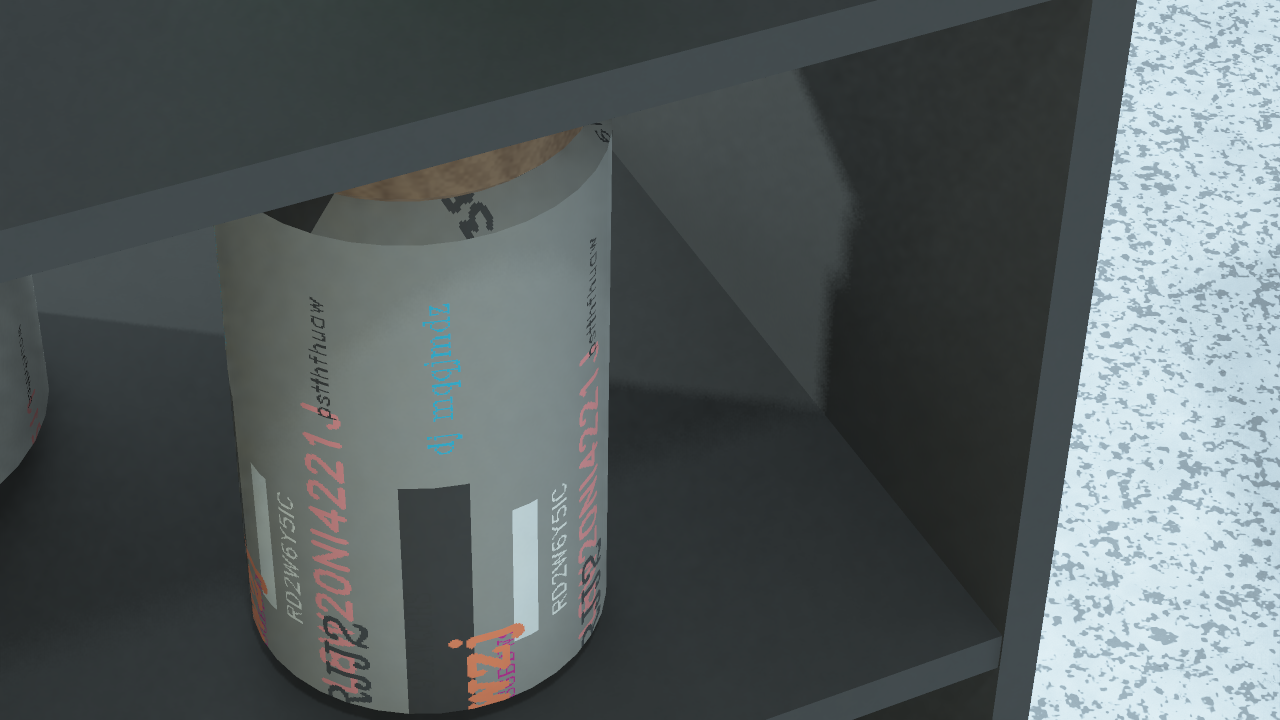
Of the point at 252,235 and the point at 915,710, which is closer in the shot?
the point at 252,235

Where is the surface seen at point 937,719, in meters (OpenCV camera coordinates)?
(0.059, 0.072, 0.578)

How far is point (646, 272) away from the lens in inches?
24.49

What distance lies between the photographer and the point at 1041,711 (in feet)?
6.403

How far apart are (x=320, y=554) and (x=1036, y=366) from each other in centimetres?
12.7

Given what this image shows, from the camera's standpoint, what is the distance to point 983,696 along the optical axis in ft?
1.824

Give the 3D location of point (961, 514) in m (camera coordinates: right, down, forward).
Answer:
(0.060, 0.029, 0.543)

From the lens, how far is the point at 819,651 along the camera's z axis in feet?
1.762

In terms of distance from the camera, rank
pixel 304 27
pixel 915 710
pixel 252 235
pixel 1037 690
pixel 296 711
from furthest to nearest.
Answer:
pixel 1037 690 → pixel 915 710 → pixel 296 711 → pixel 252 235 → pixel 304 27

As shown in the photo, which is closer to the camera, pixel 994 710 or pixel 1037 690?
pixel 994 710

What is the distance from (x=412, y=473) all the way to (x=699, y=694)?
0.267 ft

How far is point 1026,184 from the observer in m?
0.485

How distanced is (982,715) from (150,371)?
0.182 m

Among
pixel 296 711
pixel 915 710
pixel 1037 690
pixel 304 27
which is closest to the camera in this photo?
pixel 304 27

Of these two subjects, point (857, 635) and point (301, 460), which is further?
point (857, 635)

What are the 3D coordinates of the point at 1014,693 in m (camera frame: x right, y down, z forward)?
(0.071, 0.064, 0.553)

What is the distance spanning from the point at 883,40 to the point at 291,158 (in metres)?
0.094

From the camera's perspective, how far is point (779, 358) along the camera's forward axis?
60.1 centimetres

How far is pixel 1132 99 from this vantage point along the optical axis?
8.200ft

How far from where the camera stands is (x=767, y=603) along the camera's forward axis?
0.546 metres

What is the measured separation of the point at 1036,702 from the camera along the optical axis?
1.958 m

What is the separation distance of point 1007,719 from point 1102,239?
1.824m

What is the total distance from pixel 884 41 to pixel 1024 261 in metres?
0.071
